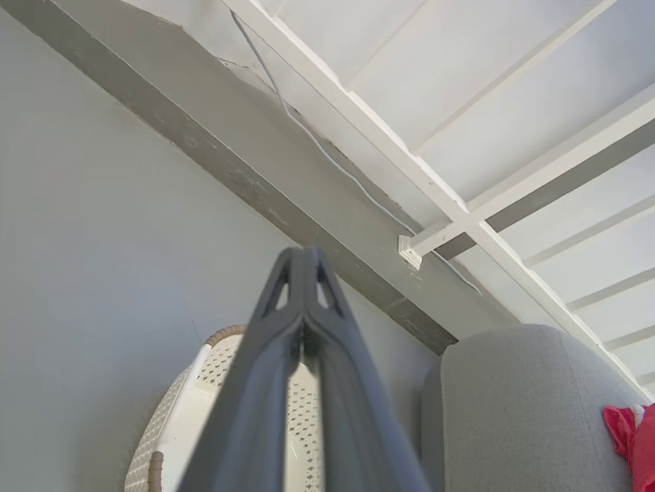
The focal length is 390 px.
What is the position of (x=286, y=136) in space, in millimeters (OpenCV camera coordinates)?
(-95, -251, 879)

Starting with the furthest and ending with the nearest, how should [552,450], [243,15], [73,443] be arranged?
[243,15]
[552,450]
[73,443]

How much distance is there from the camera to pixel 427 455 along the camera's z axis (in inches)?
27.14

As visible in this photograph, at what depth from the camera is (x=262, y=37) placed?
2.322ft

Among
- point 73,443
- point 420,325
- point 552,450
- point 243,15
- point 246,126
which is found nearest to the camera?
point 73,443

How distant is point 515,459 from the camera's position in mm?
563

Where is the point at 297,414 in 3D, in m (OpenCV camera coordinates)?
(-0.043, 0.240, 0.556)

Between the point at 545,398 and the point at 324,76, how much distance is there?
651 mm

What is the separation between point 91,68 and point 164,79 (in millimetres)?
128

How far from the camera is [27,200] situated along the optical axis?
1.562ft

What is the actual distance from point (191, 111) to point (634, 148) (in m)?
0.980

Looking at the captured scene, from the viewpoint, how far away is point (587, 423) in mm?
560

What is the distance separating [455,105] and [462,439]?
74.9 cm

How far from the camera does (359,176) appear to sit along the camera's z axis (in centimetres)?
105.2

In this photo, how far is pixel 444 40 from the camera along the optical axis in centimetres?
89.7

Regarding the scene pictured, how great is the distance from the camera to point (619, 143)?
929 mm

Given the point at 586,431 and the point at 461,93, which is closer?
the point at 586,431

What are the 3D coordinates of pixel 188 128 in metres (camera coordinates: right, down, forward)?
(-0.258, -0.219, 0.695)

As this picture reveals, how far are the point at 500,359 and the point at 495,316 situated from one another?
53.6cm

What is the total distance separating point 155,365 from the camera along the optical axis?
49.4cm

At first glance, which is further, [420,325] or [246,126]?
[420,325]

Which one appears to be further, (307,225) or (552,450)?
(307,225)

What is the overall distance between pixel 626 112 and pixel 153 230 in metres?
0.839
